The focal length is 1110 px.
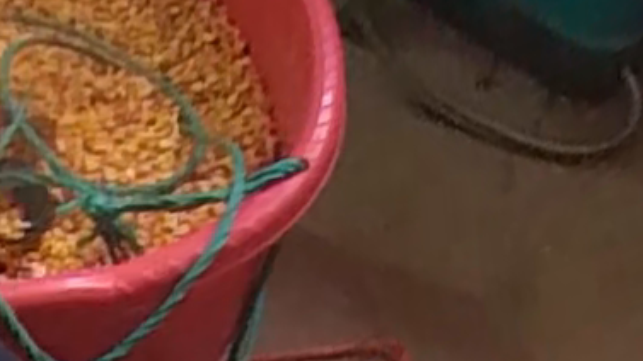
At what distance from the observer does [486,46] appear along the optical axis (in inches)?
45.82

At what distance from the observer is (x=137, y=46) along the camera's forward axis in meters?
0.899

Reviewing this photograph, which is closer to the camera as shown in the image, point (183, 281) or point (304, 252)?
point (183, 281)

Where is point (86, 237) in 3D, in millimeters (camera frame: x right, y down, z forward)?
(-145, 35, 676)

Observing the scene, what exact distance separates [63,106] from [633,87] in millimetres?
639

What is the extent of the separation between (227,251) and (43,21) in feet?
1.027

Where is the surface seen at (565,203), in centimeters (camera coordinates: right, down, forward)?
(24.1, 2.3, 113.5)

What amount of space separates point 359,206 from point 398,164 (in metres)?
0.058

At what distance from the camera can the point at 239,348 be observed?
0.787m

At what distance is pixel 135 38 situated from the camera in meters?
0.896

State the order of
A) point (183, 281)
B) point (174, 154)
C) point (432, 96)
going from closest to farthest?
point (183, 281)
point (174, 154)
point (432, 96)

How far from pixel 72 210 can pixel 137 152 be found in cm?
11.9

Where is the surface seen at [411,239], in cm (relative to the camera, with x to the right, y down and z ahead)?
(9.1, 6.0, 114.5)

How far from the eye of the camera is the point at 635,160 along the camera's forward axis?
115.4 cm

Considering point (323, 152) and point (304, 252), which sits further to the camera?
point (304, 252)

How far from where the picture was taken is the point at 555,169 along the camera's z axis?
3.756 ft

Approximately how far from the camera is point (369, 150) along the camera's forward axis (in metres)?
1.127

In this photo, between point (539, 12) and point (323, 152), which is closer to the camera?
point (323, 152)

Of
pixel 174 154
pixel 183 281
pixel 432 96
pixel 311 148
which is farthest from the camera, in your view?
pixel 432 96

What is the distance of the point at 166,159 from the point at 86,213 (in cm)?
12.9

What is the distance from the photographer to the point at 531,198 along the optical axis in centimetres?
114.0

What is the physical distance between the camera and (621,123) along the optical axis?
116.2 centimetres

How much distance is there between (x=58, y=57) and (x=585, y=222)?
22.17 inches
